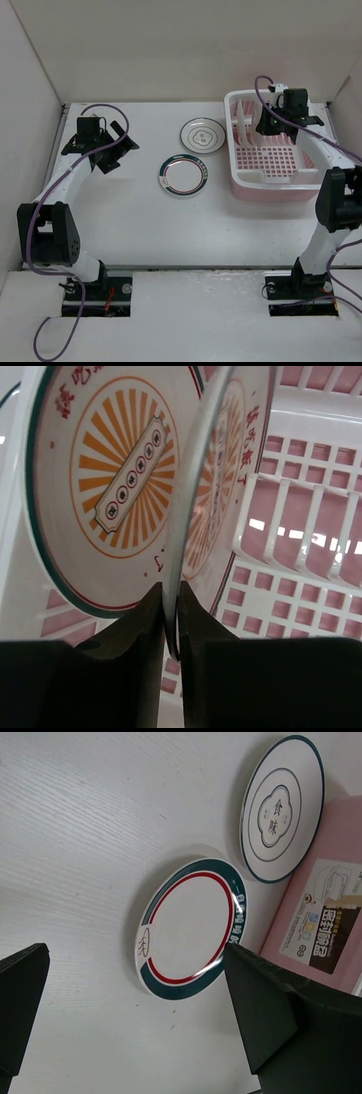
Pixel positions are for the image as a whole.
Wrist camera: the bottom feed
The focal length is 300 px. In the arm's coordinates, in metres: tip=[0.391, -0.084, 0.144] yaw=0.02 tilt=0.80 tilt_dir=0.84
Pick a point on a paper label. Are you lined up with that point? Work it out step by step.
Paper label: at (333, 917)
Going straight down, the gripper lands at: (51, 896)
Error right in the image: about 0.346 m
Error up in the image: about -0.066 m
Image right, in the arm's axes = (cos(yaw), sin(yaw)) = (cos(0.02), sin(0.02)) = (1.000, 0.020)
Image up, in the arm's axes = (-sin(yaw), cos(yaw)) = (-0.020, 1.000)
Move = error right * image right + error up * image up = 0.346 * (1.000, 0.020) + (-0.066) * (-0.020, 1.000) = (0.347, -0.059) m
New position = tip + move = (0.391, -0.084) + (0.347, -0.059) = (0.738, -0.143) m
Distance to move = sqrt(0.347^2 + (-0.059)^2) = 0.352 m
Lined up (within 0.02 m)? 0.352 >= 0.02, so no
